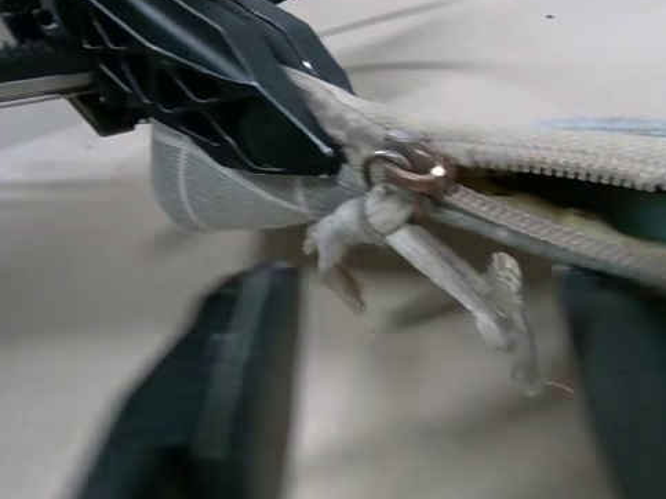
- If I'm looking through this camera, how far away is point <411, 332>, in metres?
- ~0.142 m
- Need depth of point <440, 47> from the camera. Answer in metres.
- ~0.228 m
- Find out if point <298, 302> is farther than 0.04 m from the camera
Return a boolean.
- true
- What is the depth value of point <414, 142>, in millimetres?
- ~90 mm
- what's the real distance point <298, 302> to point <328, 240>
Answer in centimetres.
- ~2.2 cm
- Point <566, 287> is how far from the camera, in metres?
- ~0.091 m
